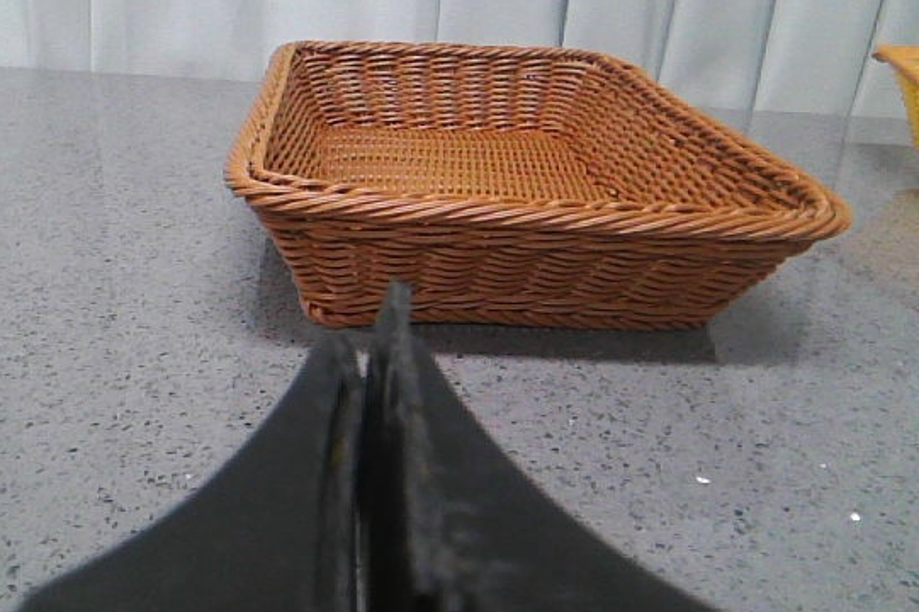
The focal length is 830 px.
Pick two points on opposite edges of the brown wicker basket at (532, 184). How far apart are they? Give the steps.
True size ≈ 23.8 cm
Edges: (228, 183), (824, 187)
Apparent size = √((824 − 228)² + (187 − 183)²) = 596 px
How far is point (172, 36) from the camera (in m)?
0.760
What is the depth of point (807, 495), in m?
0.261
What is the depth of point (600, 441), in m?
0.281
